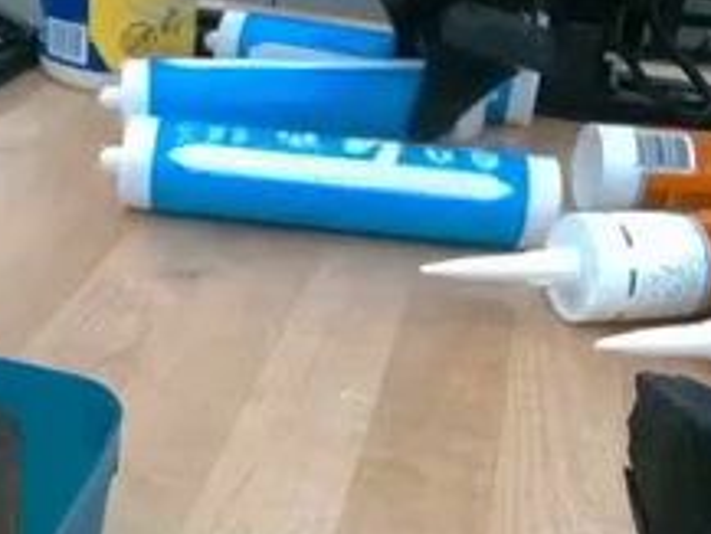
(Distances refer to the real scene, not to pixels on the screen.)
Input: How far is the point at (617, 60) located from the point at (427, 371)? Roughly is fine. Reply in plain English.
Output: About 40cm.
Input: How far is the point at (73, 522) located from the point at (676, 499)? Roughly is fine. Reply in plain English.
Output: About 19cm.
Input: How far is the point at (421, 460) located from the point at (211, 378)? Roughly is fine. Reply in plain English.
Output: About 9cm.
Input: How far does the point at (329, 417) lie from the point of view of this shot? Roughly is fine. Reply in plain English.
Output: Depth: 41cm.
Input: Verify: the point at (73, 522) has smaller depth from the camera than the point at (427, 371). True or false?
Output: true
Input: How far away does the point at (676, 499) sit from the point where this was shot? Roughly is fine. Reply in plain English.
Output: 10cm from the camera.
